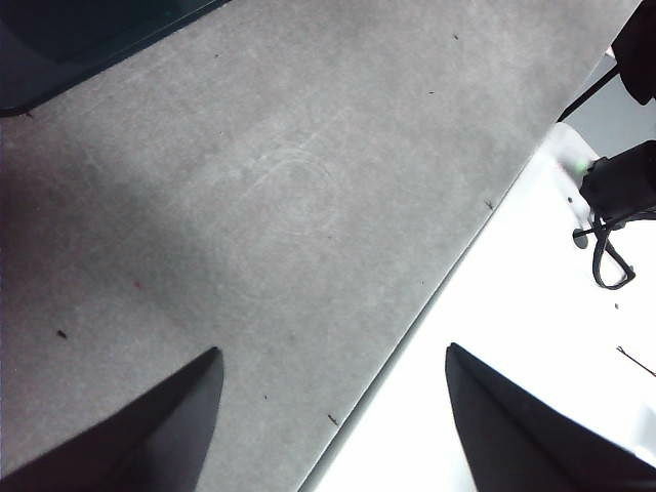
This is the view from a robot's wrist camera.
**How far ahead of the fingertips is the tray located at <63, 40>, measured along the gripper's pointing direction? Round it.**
That'd be 19 cm.

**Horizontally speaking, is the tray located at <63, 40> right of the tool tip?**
no

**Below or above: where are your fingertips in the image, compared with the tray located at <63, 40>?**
In the image, the fingertips are below the tray located at <63, 40>.

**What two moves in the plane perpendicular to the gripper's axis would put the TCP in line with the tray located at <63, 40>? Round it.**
Move the gripper 16 cm to the left and 9 cm up.

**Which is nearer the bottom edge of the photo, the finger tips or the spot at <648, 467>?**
The spot at <648, 467> is closer to the bottom edge than the finger tips.

